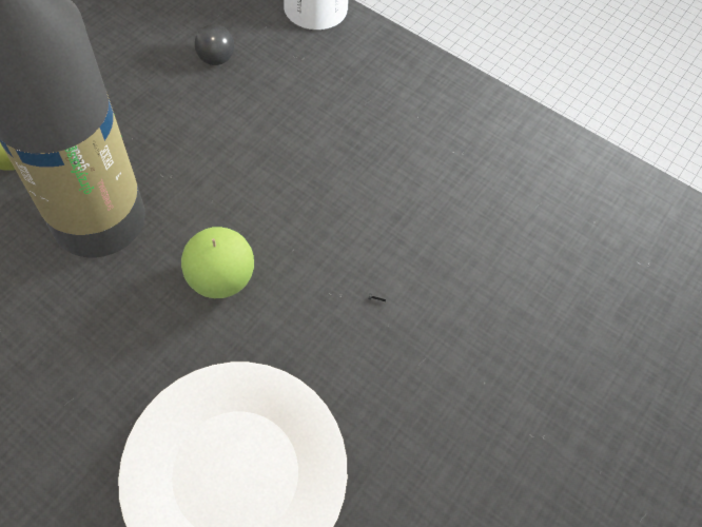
depth of the surface at x=306, y=508
(A) 26.6 centimeters
(B) 54.6 centimeters
B
Can you tell me which is farther away, the ball seen at x=214, y=44 or the bottle seen at x=43, y=97?
(A) the ball
(B) the bottle
A
Which is nearer to us in this shot, the plate seen at x=233, y=471 or the surface at x=368, y=22?
(A) the surface at x=368, y=22
(B) the plate seen at x=233, y=471
B
Depth to the surface at x=120, y=100, please.
(A) 74.4 centimeters
(B) 34.0 centimeters
A
Compared with the surface at x=316, y=251, is the surface at x=234, y=520 closer to the camera?
(A) Yes
(B) No
A
At what distance from the camera does the surface at x=306, y=4 appear?
(A) 324.2 centimeters
(B) 158.9 centimeters
(C) 77.9 centimeters
C
Is distance camera to the surface at x=125, y=190 smaller than 90 centimeters?
(A) No
(B) Yes
B
